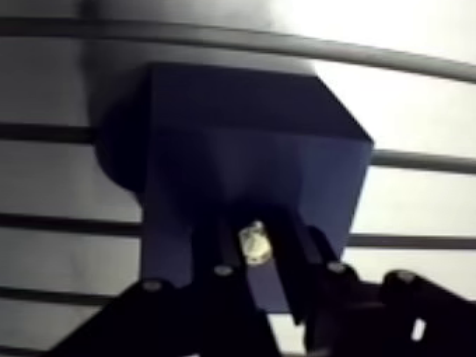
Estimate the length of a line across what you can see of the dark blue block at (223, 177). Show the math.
Physical size ~ 7.4 cm
Edge pixels: (144, 172), (361, 186)
Size in the image = sqrt((361 - 144)**2 + (186 - 172)**2) = 217 px
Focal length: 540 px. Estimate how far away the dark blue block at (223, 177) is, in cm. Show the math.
Distance = focal length * physical size / size in the image = 540 * 7.4 / 217 = 18.4 cm
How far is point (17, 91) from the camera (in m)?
0.232
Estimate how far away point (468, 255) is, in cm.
28.2
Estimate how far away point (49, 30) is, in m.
0.224
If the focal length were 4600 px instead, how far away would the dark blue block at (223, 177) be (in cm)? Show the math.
Distance = focal length * physical size / size in the image = 4600 * 7.4 / 217 = 156.9 cm
